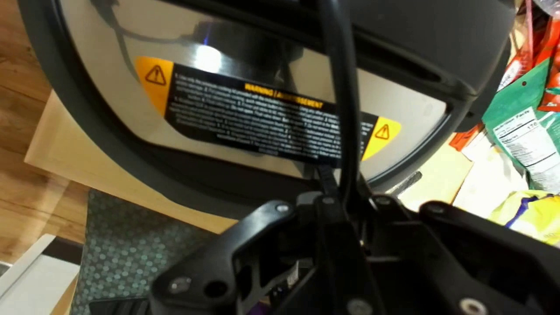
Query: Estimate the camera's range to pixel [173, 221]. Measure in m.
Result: 0.778
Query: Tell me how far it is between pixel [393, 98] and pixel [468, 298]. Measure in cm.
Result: 12.3
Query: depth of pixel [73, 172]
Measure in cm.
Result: 41.7
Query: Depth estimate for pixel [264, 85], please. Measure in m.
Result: 0.158
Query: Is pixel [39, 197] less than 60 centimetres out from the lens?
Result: no
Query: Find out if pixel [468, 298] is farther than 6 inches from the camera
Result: no
